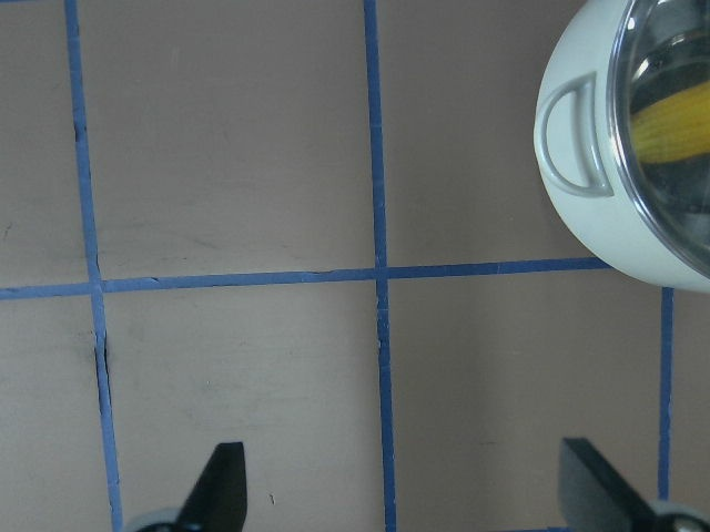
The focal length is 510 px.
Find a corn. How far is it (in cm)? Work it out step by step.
Pixel: (669, 130)
Edge pixels: (667, 97), (682, 159)
Size in pixels = √((682 - 667)² + (159 - 97)²) = 64 px
Physical size ≈ 4.3 cm
Distance = focal length × physical size / size in pixels = 510 × 4.3 / 64 = 34.3 cm
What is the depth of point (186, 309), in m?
0.430
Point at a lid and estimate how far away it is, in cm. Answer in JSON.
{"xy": [659, 77], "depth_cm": 35.7}
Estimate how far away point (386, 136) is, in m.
0.417
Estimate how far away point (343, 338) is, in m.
0.433
